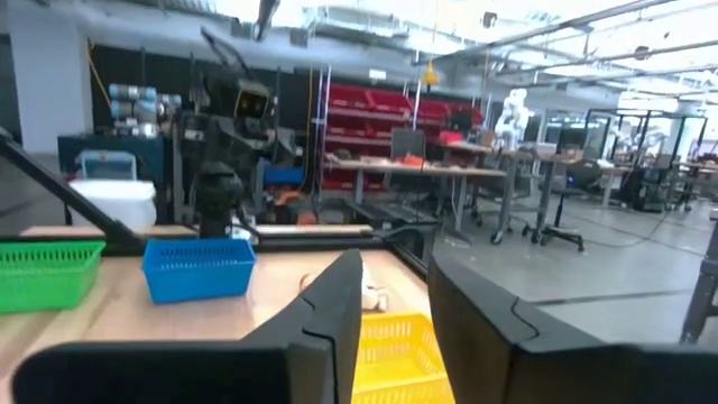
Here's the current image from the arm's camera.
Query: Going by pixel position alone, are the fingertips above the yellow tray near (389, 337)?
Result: Yes.
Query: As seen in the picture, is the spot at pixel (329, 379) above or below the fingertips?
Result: Below.
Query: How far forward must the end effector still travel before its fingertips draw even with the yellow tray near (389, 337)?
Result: 0.240 metres.
